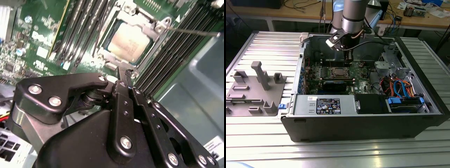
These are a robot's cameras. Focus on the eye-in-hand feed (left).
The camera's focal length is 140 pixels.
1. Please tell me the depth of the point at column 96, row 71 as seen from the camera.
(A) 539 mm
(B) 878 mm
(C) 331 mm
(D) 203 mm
(D) 203 mm
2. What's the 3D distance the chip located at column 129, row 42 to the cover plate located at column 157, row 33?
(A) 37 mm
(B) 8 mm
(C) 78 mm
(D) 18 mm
(A) 37 mm
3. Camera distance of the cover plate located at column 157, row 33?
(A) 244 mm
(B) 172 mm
(B) 172 mm
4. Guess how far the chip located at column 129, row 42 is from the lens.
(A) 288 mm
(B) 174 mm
(B) 174 mm
